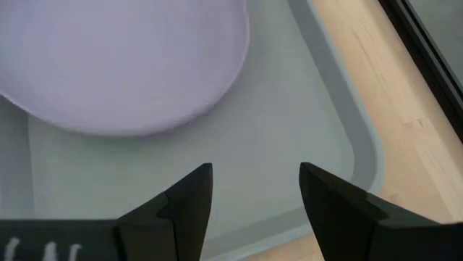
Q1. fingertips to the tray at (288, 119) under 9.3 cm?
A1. No.

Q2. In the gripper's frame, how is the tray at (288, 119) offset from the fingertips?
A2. 5.1 cm right, 2.3 cm down, 15.3 cm forward.

